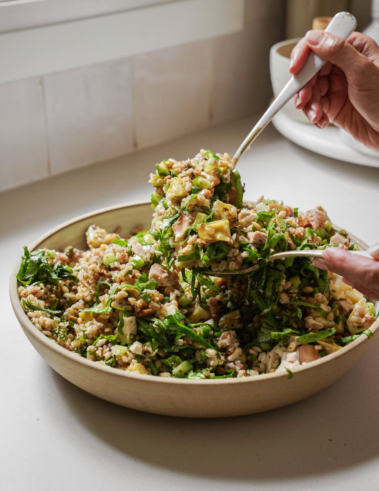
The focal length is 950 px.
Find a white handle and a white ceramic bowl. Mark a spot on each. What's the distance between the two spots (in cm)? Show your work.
White handle: pixel (299, 79), depth ≈ 89.7 cm
White ceramic bowl: pixel (283, 75), depth ≈ 117.1 cm
Difference across the image ≈ 5.5 cm
Depth difference = 117.1 - 89.7 = 27.4 cm
Straight-line distance = sqrt(difference across the image^2 + depth difference^2) = sqrt(5.5^2 + 27.4^2) = 27.9 cm
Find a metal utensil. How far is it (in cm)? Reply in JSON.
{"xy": [281, 256], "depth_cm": 79.7}
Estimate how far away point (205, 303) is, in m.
0.83
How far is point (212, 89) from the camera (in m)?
1.32
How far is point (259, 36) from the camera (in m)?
1.36
